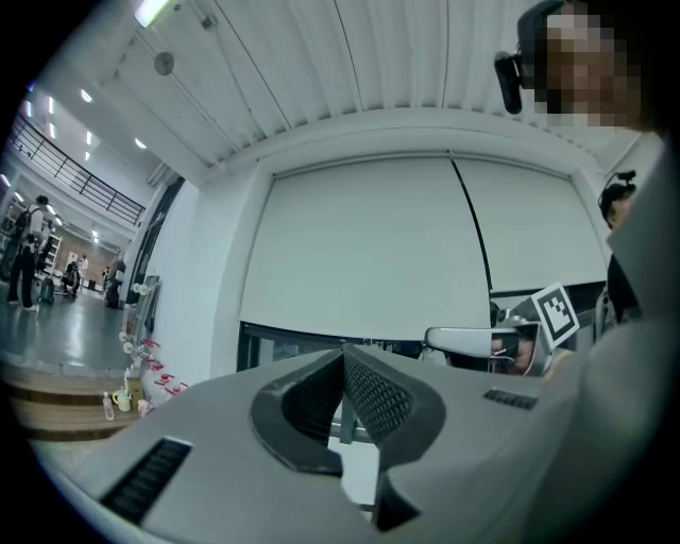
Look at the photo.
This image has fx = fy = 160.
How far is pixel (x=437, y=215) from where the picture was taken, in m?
0.881

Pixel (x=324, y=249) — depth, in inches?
40.3

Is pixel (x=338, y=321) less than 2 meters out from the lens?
yes

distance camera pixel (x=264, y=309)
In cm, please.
102.7

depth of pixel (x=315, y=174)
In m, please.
1.256

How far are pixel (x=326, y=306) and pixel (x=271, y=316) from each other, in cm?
39.8

